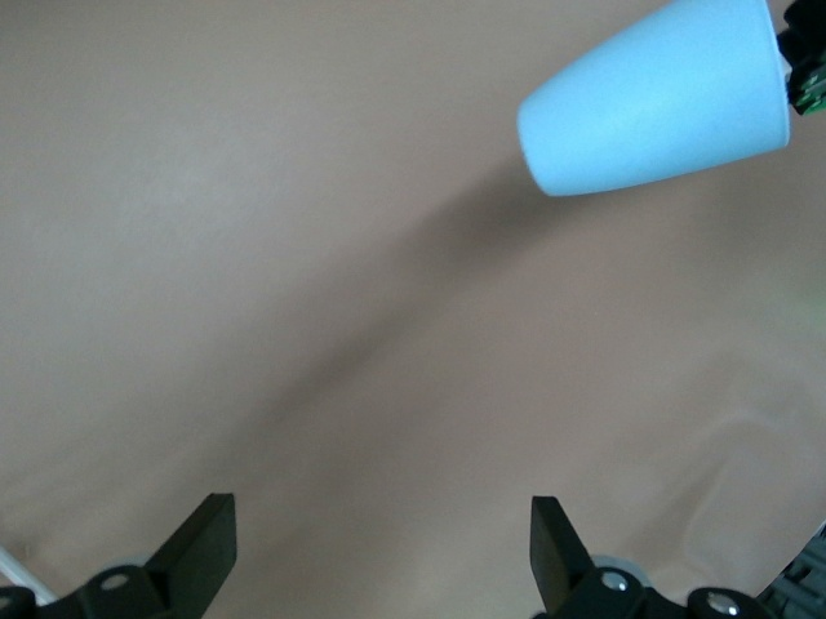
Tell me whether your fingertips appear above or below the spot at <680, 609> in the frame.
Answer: above
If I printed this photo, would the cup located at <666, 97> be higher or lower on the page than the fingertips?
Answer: higher
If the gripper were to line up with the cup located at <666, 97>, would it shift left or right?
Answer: right
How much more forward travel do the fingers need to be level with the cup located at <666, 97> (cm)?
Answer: 9.5
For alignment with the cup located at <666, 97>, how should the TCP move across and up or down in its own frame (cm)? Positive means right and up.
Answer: (13.3, 16.2)
